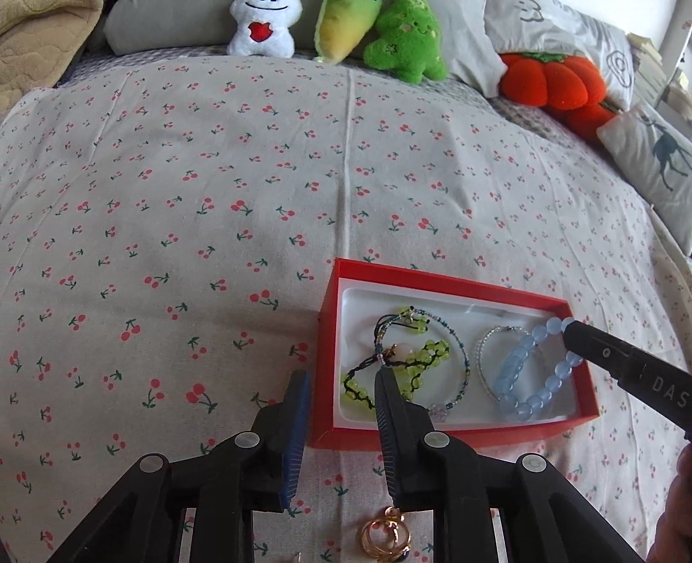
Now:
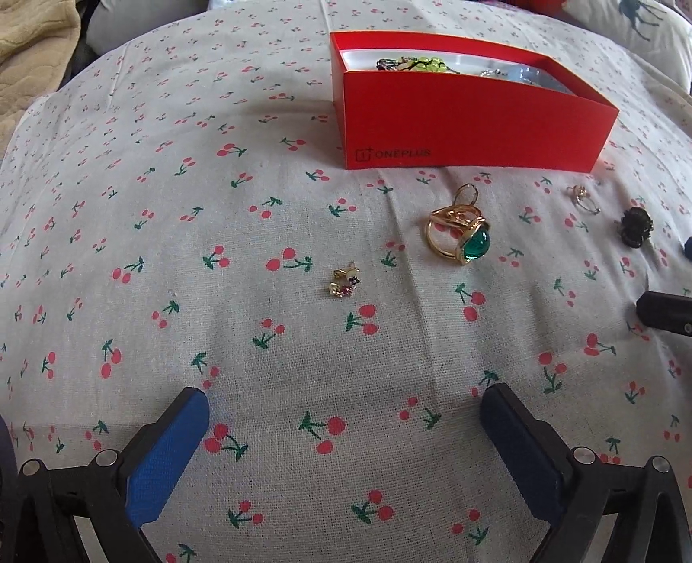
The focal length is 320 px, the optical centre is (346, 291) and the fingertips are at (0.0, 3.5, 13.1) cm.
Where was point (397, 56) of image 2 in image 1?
[403, 304]
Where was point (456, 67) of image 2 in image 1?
[463, 320]
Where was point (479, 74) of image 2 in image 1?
[484, 340]
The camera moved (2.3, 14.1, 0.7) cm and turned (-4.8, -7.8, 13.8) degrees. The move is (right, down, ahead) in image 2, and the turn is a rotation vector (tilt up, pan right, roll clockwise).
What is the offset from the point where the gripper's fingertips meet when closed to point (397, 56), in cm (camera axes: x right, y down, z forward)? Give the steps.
Match in image 1: (403, 304)
Lens distortion: too large to triangulate
Depth ≈ 17.1 cm
Right of the camera ≈ 3.4 cm
Down from the camera ≈ -15.9 cm
From the fingertips = (right, down, depth) - fingertips = (3.4, -15.9, 17.1) - (0.0, 3.5, 13.1) = (3.4, -19.4, 4.0) cm
If I closed now, would that point be between the fingertips? no
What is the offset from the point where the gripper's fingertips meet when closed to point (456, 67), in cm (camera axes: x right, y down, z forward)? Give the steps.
Match in image 1: (463, 320)
Lens distortion: too large to triangulate
Depth ≈ 17.1 cm
Right of the camera ≈ 7.6 cm
Down from the camera ≈ -15.5 cm
From the fingertips = (right, down, depth) - fingertips = (7.6, -15.5, 17.1) - (0.0, 3.5, 13.1) = (7.6, -19.0, 4.0) cm
If I closed now, would that point be between the fingertips? no
